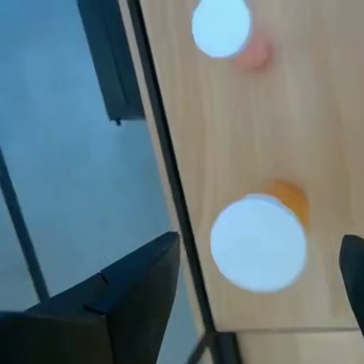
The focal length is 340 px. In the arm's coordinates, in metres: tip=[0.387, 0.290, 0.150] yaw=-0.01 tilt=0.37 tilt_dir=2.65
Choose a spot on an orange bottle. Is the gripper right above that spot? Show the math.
Orange bottle: pixel (261, 240)
Where the gripper would land: (284, 219)
Gap right in the picture: about -0.010 m
Gap up in the picture: about -0.009 m
Picture right, in the arm's axes = (cos(yaw), sin(yaw)) = (cos(-0.01), sin(-0.01)) = (1.000, -0.010)
Picture up, in the arm's axes = (-sin(yaw), cos(yaw)) = (0.010, 1.000)
Move = gap right * picture right + gap up * picture up = -0.010 * (1.000, -0.010) + (-0.009) * (0.010, 1.000) = (-0.010, -0.009) m
New position = tip + move = (0.387, 0.290) + (-0.010, -0.009) = (0.377, 0.281) m
Distance to move = sqrt((-0.010)^2 + (-0.009)^2) = 0.013 m
Lined up (within 0.02 m)? 0.013 < 0.02, so yes
